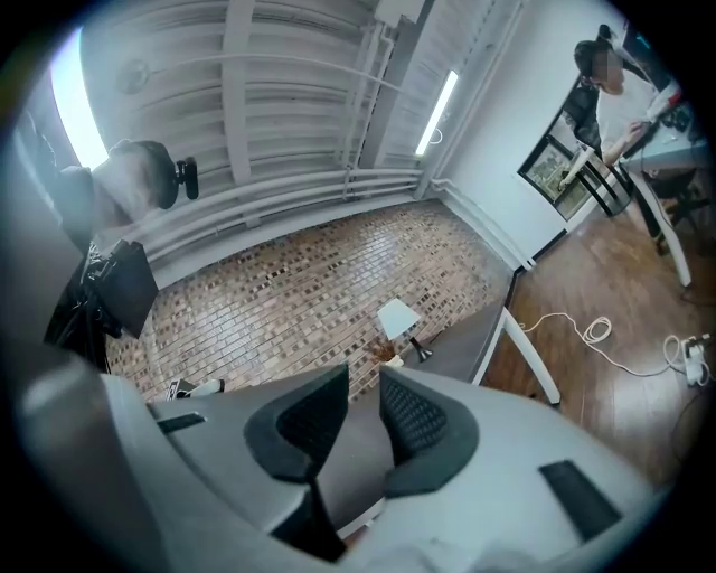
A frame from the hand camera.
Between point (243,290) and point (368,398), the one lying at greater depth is point (243,290).
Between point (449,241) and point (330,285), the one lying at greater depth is point (449,241).
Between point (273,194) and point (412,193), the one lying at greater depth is point (412,193).
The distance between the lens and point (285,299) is 1.3m.
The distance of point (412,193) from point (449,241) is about 1.3m.
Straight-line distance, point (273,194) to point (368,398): 1.9m.
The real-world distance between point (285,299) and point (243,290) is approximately 0.4m.
